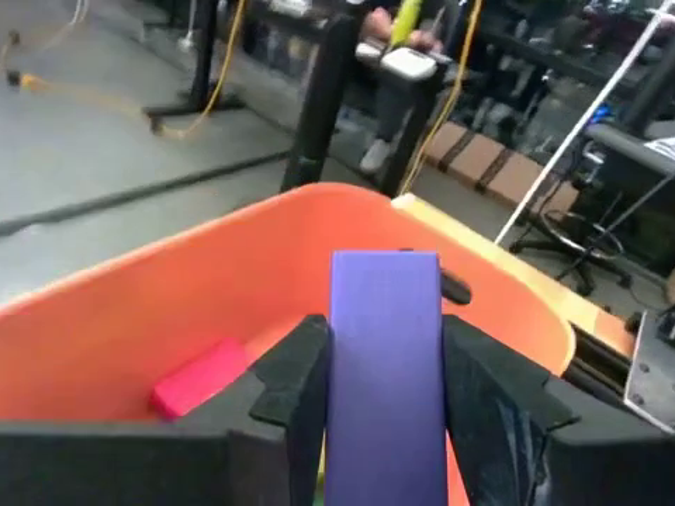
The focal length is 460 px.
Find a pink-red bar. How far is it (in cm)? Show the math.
Pixel: (200, 380)
Edge pixels: (158, 406), (246, 350)
Span in pixels = √((246 - 158)² + (406 - 350)²) = 104 px
True span ≈ 6.1 cm
Depth = focal length × true span / span in pixels = 460 × 6.1 / 104 = 27.0 cm
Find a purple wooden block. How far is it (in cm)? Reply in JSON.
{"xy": [386, 350], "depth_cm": 9.4}
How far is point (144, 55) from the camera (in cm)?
331.1
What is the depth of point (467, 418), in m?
0.08
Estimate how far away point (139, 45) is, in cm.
346.0
